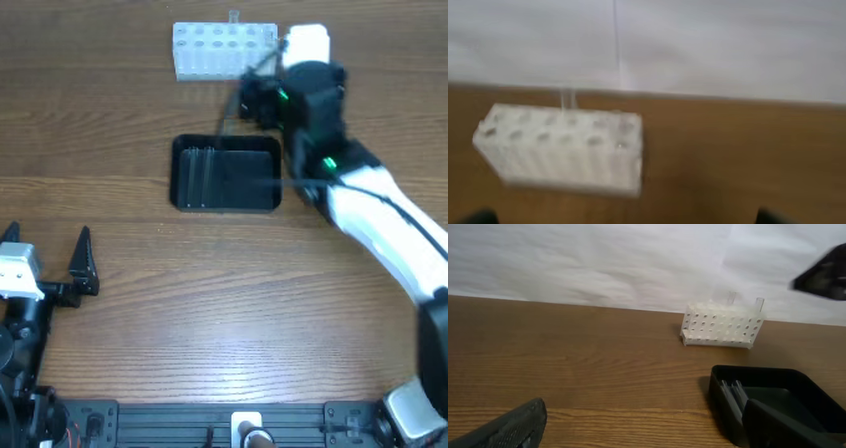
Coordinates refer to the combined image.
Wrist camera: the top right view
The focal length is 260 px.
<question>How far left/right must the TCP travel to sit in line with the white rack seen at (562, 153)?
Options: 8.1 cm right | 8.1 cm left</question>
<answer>8.1 cm left</answer>
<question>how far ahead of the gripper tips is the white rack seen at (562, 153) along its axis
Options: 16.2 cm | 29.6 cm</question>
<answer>16.2 cm</answer>
